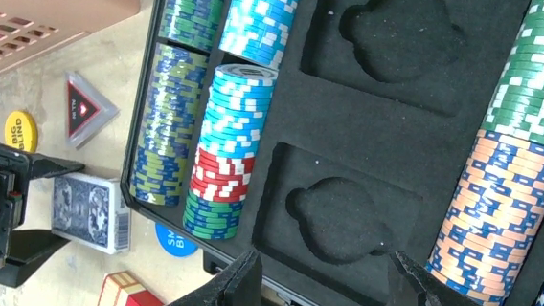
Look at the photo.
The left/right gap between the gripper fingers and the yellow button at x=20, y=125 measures 0.320 m to the left.
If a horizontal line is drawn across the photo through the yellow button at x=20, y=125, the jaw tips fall below it.
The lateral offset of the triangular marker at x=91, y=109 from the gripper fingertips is 0.212 m to the left.
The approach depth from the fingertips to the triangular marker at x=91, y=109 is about 0.226 m.
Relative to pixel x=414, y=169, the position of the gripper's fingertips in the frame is lower.
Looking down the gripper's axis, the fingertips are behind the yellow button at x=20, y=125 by 0.261 m.
